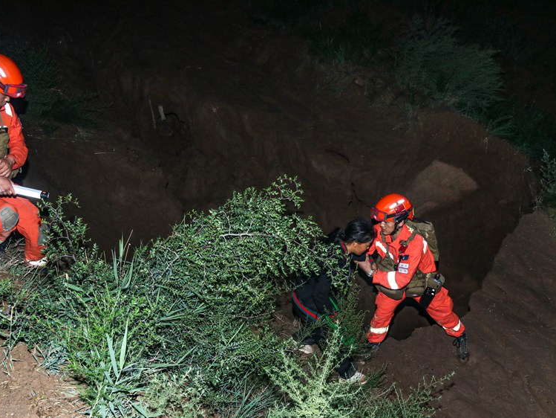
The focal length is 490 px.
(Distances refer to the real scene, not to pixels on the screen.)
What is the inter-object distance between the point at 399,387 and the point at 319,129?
11.7 ft

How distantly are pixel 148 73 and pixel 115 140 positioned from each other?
3.97ft

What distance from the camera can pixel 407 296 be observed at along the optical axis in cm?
507

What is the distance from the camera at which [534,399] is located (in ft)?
15.8

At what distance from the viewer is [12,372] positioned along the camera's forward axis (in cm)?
317

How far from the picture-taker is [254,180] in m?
7.17

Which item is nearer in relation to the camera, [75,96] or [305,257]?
[305,257]

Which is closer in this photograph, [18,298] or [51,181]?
[18,298]

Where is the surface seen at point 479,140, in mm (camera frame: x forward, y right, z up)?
(6760, 2807, 954)

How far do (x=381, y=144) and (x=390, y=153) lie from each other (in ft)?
0.73

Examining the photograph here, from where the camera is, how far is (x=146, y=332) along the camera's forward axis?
3.14 meters

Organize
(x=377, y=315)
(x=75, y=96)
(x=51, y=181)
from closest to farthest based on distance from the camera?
1. (x=377, y=315)
2. (x=51, y=181)
3. (x=75, y=96)

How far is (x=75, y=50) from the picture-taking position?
8.10 m

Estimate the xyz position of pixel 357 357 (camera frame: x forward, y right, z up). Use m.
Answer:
(5.24, 0.85, -1.59)

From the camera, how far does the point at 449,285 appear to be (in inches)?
245

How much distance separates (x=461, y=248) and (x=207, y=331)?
4.08m

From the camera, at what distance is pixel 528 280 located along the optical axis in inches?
238

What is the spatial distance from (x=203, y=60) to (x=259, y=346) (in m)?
5.75

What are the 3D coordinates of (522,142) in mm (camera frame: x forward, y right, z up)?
(7365, 3718, 1008)

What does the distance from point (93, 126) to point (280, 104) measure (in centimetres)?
277

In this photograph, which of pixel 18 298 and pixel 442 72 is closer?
pixel 18 298

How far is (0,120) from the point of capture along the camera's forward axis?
4.16 meters

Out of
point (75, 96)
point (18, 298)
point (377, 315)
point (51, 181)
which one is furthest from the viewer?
point (75, 96)
